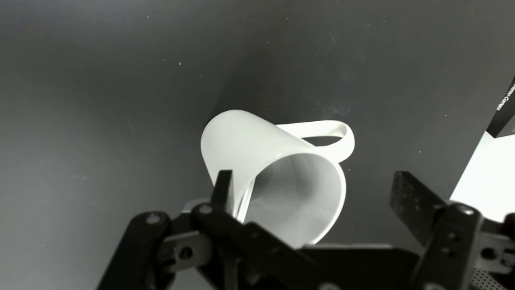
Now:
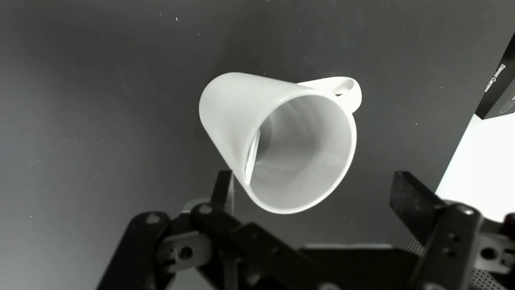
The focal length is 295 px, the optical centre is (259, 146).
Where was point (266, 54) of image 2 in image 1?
[266, 92]
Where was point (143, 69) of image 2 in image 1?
[147, 109]
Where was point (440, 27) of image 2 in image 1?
[444, 58]
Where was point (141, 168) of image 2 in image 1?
[144, 200]
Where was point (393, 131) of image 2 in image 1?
[395, 159]
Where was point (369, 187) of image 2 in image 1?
[370, 213]
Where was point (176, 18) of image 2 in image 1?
[179, 63]
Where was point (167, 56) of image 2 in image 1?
[170, 98]
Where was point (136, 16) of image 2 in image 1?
[140, 62]
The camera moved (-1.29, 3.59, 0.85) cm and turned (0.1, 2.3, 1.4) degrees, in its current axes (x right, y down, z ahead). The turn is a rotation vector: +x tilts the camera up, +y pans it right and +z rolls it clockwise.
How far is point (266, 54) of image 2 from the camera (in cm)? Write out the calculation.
Same point in image 1: (266, 92)
Lens distortion: small
Without the rotation = (266, 92) rotated by (-0.1, -2.3, -1.4) degrees = (253, 93)
Disparity in y = 93 − 54 = 39 px
Pixels from centre = 93 − 146 = -53 px
Depth = (focal length × move down − pixels from centre × move ahead) / disparity = (295 × 3.59 − (-53) × 0.85) / 39 = (1059.05 − (-45.05)) / 39 = 1104.1 / 39 = 28.3 cm
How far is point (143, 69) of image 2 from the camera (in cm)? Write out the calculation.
Same point in image 1: (147, 109)
Lens distortion: small
Without the rotation = (147, 109) rotated by (-0.1, -2.3, -1.4) degrees = (132, 112)
Disparity in y = 112 − 69 = 43 px
Pixels from centre = 112 − 146 = -34 px
Depth = (focal length × move down − pixels from centre × move ahead) / disparity = (295 × 3.59 − (-34) × 0.85) / 43 = (1059.05 − (-28.9)) / 43 = 1087.95 / 43 = 25.3 cm
